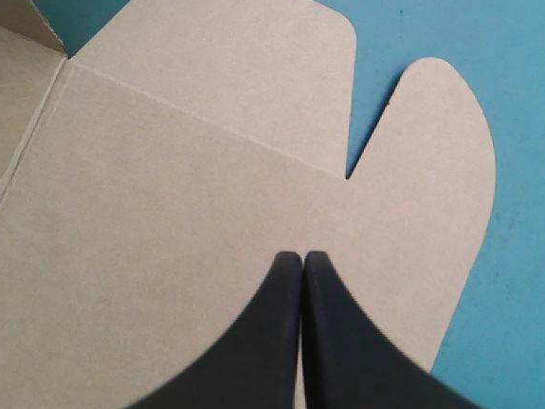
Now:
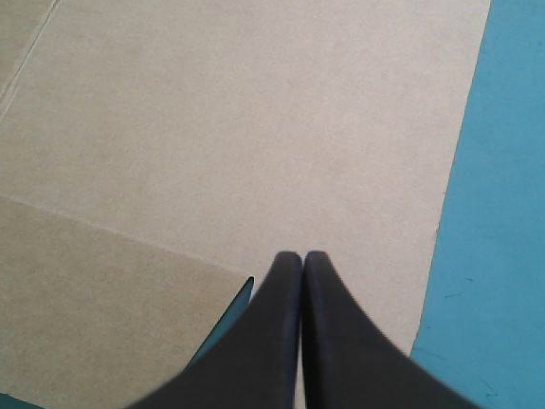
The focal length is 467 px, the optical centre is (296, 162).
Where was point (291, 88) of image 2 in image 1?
hidden
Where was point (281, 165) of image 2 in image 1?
out of view
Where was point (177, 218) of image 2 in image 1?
out of view
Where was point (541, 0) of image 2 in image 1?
[523, 285]
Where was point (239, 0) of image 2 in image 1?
[184, 280]
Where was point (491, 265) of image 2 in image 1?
out of view
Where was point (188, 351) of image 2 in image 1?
out of view
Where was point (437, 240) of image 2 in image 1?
out of view
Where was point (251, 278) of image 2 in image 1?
out of view
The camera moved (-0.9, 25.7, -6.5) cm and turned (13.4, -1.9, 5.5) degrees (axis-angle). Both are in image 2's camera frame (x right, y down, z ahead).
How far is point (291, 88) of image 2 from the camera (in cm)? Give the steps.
Match in image 1: hidden, so can't triangulate
Depth: about 31.6 cm
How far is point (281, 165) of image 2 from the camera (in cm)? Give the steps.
Match in image 1: out of view, so can't triangulate
Depth: about 30.0 cm
